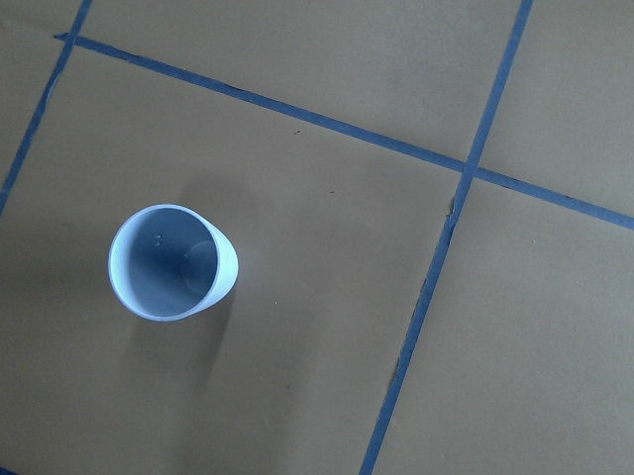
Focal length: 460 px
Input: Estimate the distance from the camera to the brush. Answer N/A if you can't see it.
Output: N/A
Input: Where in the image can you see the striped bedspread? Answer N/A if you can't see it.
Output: N/A
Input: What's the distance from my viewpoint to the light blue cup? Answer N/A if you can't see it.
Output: 405 mm from the camera.
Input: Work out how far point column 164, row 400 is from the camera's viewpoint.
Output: I'd estimate 404 mm.
